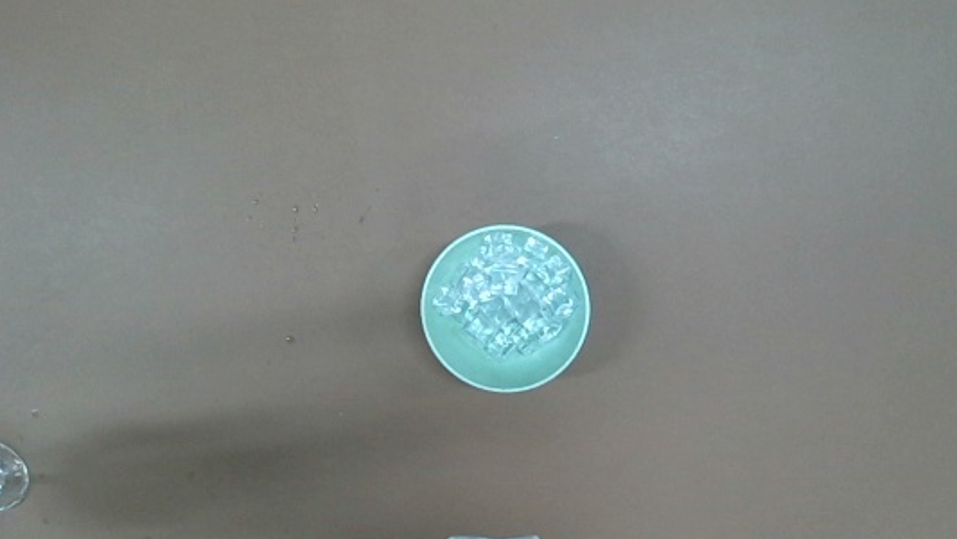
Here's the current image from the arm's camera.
Tell me how wide the ice at (509, 302) is.
Around 0.09 m.

Depth reading at the ice at (509, 302)?
Around 0.57 m.

